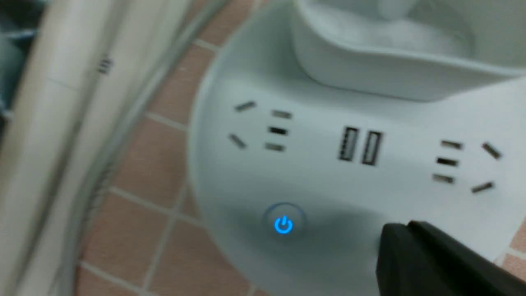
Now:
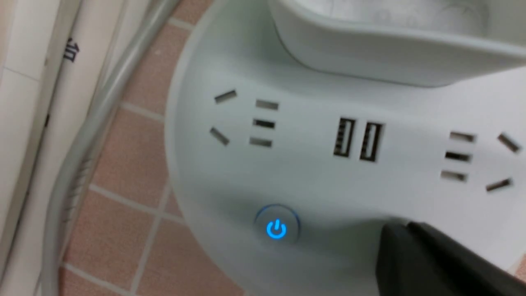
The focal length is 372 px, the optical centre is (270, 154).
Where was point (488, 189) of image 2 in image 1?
[473, 191]
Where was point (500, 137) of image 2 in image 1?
[484, 145]
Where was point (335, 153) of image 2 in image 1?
[339, 157]
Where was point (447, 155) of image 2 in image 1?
[438, 160]
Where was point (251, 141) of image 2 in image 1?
[266, 146]
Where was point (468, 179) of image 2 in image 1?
[455, 182]
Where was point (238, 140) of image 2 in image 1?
[254, 145]
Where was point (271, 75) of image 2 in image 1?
[286, 88]
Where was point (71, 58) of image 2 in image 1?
[105, 72]
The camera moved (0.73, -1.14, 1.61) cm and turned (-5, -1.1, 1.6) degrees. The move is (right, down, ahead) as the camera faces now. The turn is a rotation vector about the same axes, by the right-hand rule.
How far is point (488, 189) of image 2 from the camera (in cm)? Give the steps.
Same point in image 1: (473, 191)
Lens distortion: small
Without the rotation = (473, 191) rotated by (5, 1.1, -1.6) degrees = (482, 153)
Disparity in y = 153 - 189 = -36 px
Pixels from centre = 153 - 154 = -1 px
Depth = (focal length * move down - pixels from centre * move ahead) / disparity = (372 * (-1.14) - (-1) * 1.61) / (-36) = (-424.08 - (-1.61)) / (-36) = -422.47 / (-36) = 11.7 cm
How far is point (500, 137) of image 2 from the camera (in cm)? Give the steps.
Same point in image 1: (484, 145)
Lens distortion: small
Without the rotation = (484, 145) rotated by (5, 1.1, -1.6) degrees = (494, 106)
Disparity in y = 106 - 137 = -31 px
Pixels from centre = 106 - 154 = -48 px
Depth = (focal length * move down - pixels from centre * move ahead) / disparity = (372 * (-1.14) - (-48) * 1.61) / (-31) = (-424.08 - (-77.28)) / (-31) = -346.8 / (-31) = 11.2 cm
